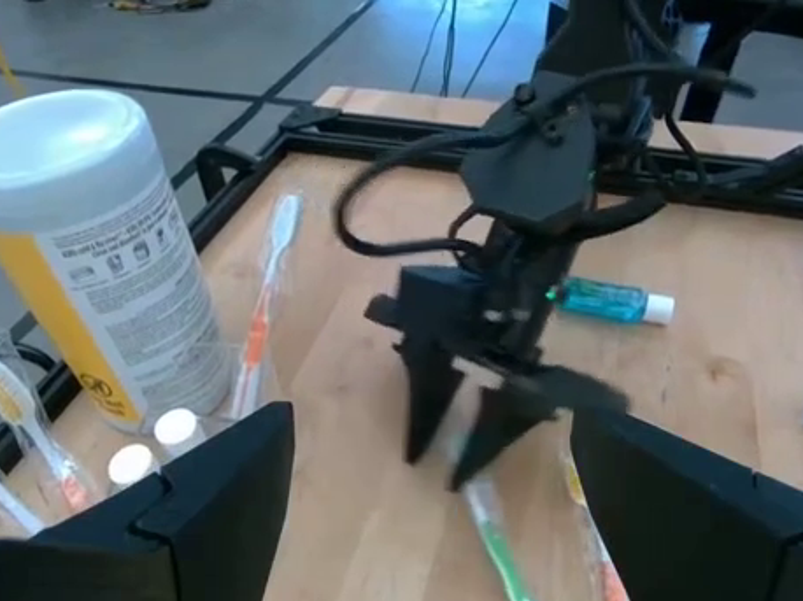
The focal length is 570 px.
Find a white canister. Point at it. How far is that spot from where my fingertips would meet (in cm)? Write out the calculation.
Where the fingertips would meet: at (430, 420), depth ~ 11.0 cm
White canister: at (51, 172), depth ~ 27.0 cm
Ahead = object depth - fingertip depth = 27.0 - 11.0 = 16.0 cm
Right of the fingertips ~ -16.6 cm
Down from the fingertips ~ -9.0 cm
Distance = sqrt(ahead**2 + right**2 + down**2) = sqrt(16.0**2 + (-16.6)**2 + (-9.0)**2) = 24.7 cm
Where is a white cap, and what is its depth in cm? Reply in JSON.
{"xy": [130, 456], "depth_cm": 28.9}
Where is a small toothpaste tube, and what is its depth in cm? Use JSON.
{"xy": [616, 304], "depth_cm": 45.1}
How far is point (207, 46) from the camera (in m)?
3.21
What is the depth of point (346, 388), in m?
0.43
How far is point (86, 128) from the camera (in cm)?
29.5
